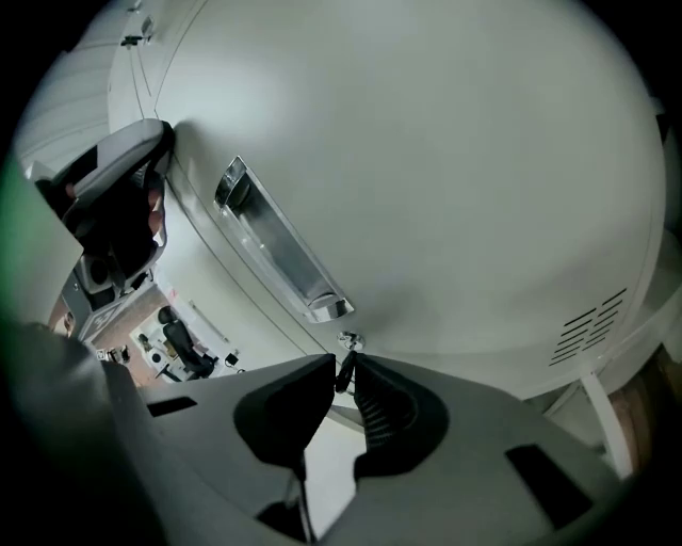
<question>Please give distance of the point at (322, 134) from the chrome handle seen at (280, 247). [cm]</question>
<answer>6.4</answer>
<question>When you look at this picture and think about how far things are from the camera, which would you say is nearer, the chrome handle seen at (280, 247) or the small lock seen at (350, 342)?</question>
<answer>chrome handle</answer>
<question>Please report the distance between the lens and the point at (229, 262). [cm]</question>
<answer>12.1</answer>
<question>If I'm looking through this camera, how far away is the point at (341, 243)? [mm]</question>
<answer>79</answer>
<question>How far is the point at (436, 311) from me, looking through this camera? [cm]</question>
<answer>8.2</answer>
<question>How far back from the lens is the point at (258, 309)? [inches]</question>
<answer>5.7</answer>
